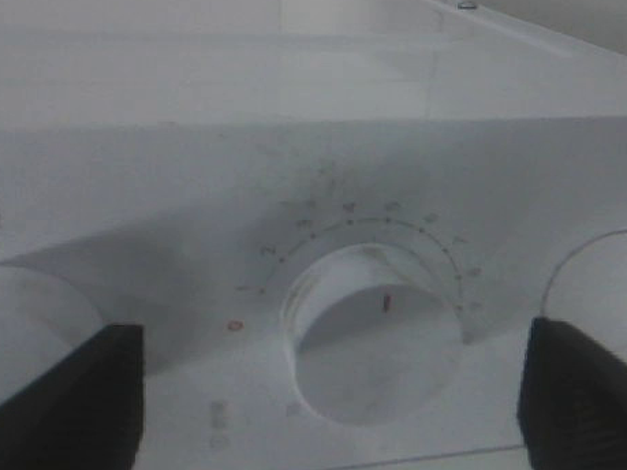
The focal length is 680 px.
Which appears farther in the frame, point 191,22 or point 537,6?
point 537,6

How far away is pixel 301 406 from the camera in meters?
0.167

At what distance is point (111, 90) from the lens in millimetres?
150

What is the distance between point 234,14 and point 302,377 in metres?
0.163

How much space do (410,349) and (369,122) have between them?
4.8cm

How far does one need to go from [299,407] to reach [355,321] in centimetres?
3.9

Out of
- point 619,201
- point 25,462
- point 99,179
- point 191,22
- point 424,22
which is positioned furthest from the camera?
point 424,22

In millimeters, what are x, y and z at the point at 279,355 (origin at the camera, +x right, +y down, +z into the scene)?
(-8, 28, 159)

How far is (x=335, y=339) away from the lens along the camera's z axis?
140 mm

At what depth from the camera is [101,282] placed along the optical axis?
142mm

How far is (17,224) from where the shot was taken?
13.4 centimetres

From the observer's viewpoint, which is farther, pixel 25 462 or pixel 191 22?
pixel 191 22

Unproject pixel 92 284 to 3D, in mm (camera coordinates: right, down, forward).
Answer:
(-45, 10, 142)

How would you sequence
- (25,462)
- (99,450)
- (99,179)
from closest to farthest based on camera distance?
1. (25,462)
2. (99,450)
3. (99,179)

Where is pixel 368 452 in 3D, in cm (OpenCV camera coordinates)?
(1.4, 5.5, 17.8)

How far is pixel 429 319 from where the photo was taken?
14.1 cm

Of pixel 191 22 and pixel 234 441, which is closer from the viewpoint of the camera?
pixel 234 441

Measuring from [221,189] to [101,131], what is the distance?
2.5 cm

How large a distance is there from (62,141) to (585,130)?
4.28 inches

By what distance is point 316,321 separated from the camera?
138 mm

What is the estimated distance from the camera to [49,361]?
130mm

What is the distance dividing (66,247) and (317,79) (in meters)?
0.071

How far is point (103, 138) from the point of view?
0.130 metres
